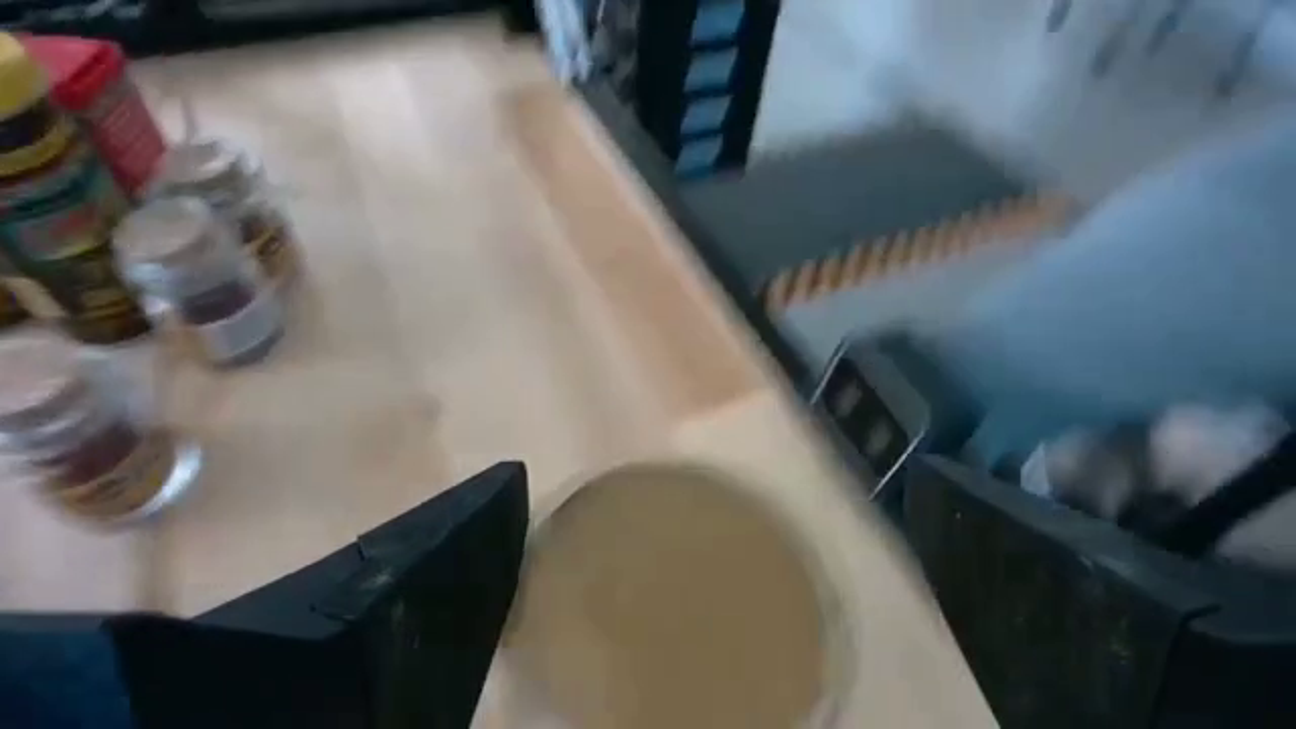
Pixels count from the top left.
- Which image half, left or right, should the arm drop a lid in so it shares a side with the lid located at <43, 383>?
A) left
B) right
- A) left
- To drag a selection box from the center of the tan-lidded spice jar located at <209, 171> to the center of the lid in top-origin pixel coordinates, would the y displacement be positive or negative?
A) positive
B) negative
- A) positive
